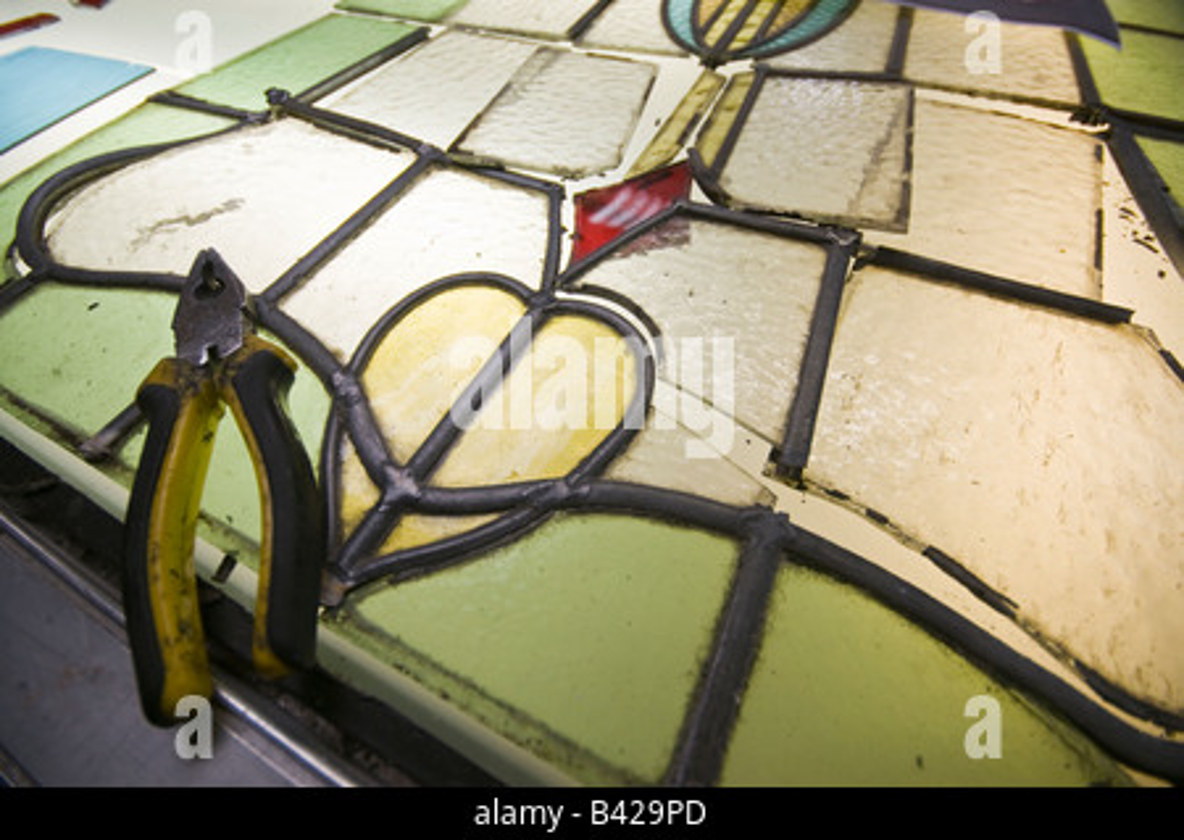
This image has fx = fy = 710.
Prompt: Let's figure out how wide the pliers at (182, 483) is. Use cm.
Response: 5.5 centimetres.

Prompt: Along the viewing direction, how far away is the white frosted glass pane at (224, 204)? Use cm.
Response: 35.5 centimetres.

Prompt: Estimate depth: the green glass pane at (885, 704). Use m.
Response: 0.215 metres.

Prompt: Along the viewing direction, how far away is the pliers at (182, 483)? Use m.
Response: 0.221 metres.

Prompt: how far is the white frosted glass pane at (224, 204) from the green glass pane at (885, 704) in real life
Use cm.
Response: 36.1 centimetres.

